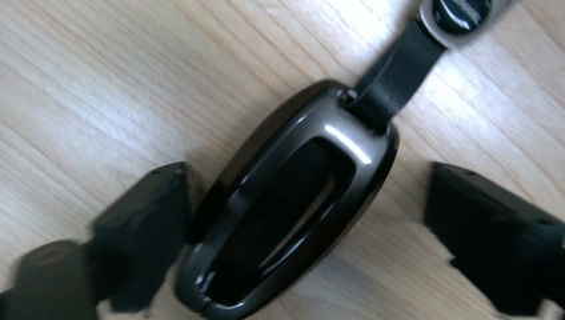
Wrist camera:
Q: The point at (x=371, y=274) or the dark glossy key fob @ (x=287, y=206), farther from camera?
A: point at (x=371, y=274)
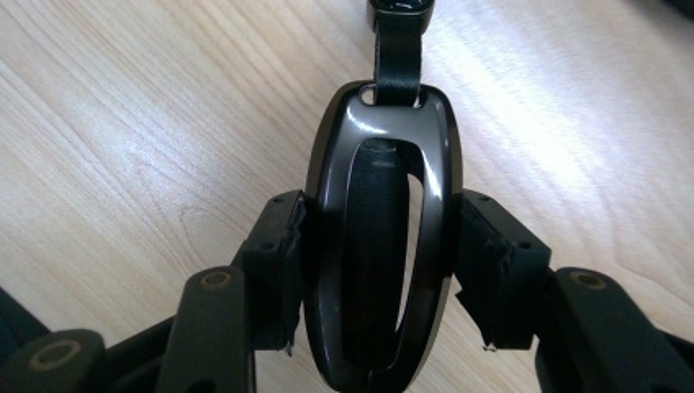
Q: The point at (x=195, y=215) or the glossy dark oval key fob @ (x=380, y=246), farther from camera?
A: point at (x=195, y=215)
